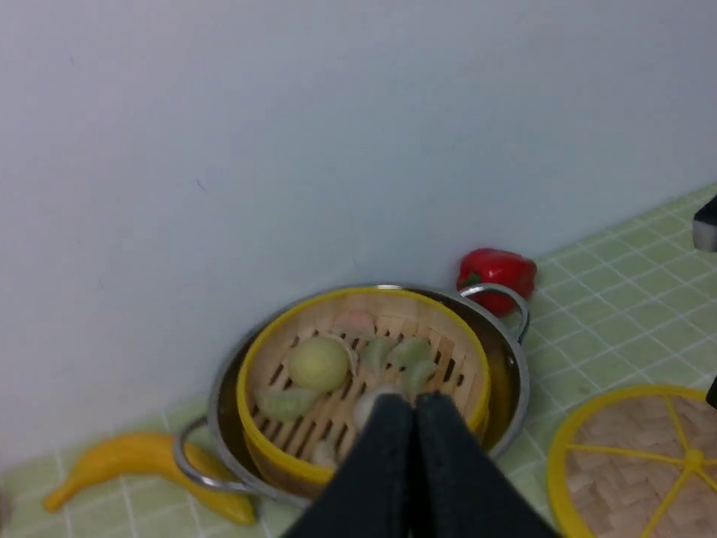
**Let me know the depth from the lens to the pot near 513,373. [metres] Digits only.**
0.59

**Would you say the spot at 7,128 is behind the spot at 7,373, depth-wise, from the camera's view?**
No

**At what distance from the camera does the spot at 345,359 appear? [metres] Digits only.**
0.59

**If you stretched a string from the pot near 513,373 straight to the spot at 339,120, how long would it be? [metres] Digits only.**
0.27

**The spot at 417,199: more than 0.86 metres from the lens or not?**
No

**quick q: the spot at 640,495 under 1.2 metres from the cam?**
Yes

